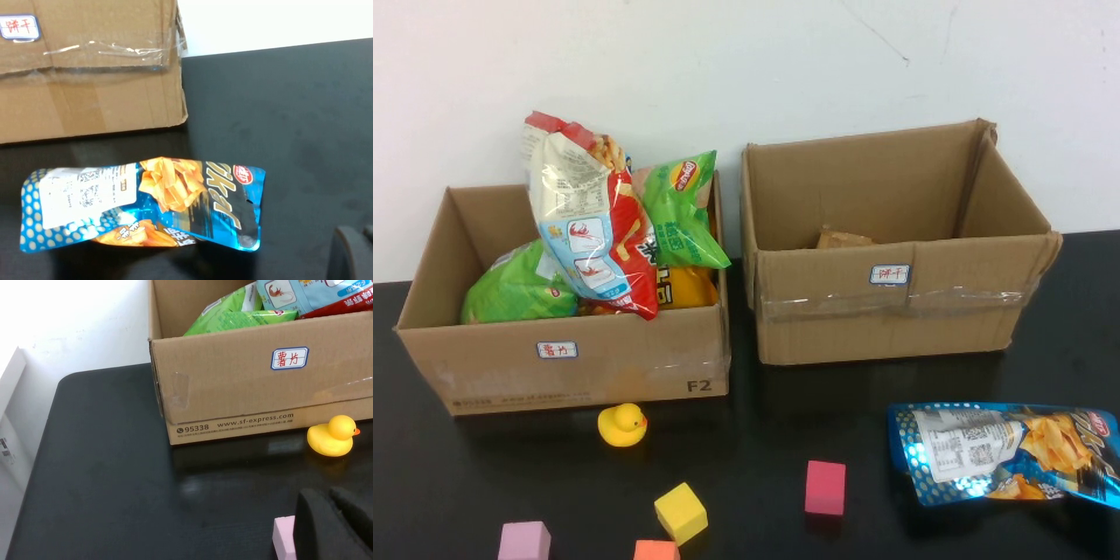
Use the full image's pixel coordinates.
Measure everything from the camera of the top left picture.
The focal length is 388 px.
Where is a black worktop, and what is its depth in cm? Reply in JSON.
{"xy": [301, 116], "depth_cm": 49.8}
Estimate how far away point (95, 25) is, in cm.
37.8
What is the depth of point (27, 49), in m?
0.39
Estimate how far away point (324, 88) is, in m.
0.54
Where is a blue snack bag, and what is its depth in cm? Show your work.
Position in the image: (144, 206)
Edge pixels: (21, 205), (260, 204)
Span in the image = √((260 − 21)² + (205 − 204)²) = 239 px
Physical span ≈ 21.7 cm
Distance = focal length × physical span ÷ span in the image = 388 × 21.7 ÷ 239 = 35.2 cm
